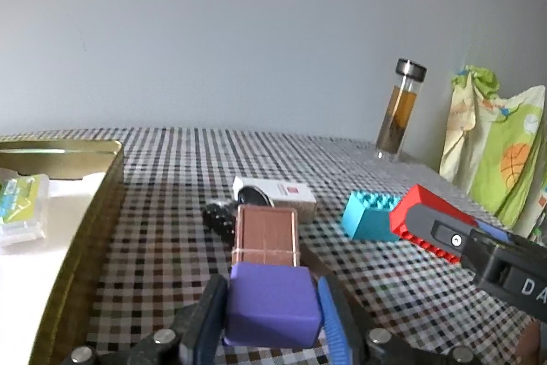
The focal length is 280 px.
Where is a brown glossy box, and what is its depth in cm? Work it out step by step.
Location: (266, 235)
Edges: (235, 234), (298, 235)
Size in the image = √((298 − 235)² + (235 − 234)²) = 63 px
Physical size ≈ 4.2 cm
Distance = focal length × physical size / size in the image = 280 × 4.2 / 63 = 18.7 cm
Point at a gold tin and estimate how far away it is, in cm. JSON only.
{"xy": [104, 190], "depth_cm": 17.8}
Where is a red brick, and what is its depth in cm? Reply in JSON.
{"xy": [417, 195], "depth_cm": 15.5}
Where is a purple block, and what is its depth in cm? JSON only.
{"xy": [271, 309], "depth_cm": 10.6}
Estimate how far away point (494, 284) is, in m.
0.082
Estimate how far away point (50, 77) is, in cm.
33.0
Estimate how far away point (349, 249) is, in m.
0.260
